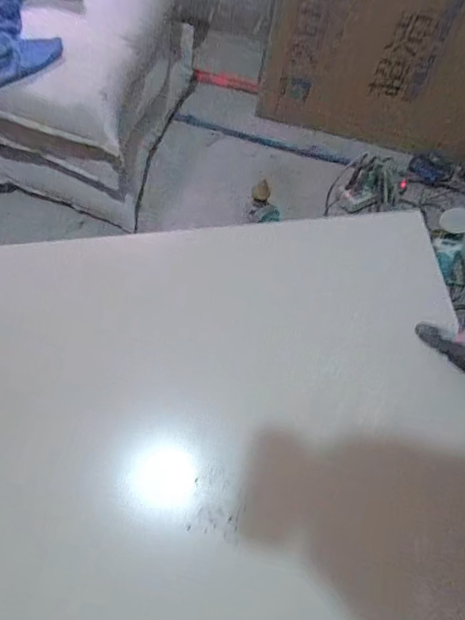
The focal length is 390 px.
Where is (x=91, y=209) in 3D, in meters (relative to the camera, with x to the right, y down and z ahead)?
(-0.367, -0.245, 1.008)

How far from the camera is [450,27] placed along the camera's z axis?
3.363 ft

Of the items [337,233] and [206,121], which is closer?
[337,233]

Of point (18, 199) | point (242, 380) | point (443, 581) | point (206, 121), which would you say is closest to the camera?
point (443, 581)

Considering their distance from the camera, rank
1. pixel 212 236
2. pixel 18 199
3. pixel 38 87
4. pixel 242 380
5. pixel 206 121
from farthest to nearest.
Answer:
pixel 206 121 → pixel 18 199 → pixel 38 87 → pixel 242 380 → pixel 212 236

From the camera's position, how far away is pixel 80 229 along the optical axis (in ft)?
3.392

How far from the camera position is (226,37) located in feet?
4.233

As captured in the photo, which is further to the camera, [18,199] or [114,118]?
[18,199]

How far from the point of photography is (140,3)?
104.0 cm

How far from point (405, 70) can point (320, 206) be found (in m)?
0.378

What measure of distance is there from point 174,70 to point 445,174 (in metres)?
0.788

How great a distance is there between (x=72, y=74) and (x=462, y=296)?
0.995m

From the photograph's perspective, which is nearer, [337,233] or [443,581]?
[443,581]

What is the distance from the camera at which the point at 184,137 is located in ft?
3.807

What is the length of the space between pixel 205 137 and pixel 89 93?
17.19 inches

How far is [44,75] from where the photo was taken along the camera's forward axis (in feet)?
2.532

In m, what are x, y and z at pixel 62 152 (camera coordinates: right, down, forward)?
(-0.374, -0.331, 0.869)

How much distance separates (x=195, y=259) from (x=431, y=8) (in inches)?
33.65

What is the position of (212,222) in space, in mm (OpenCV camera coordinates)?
(-63, -231, 1119)

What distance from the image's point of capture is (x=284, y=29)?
43.72 inches

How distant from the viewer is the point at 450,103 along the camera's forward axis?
1.219 metres

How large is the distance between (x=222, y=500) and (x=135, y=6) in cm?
115.0

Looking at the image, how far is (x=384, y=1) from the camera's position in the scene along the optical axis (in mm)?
1014
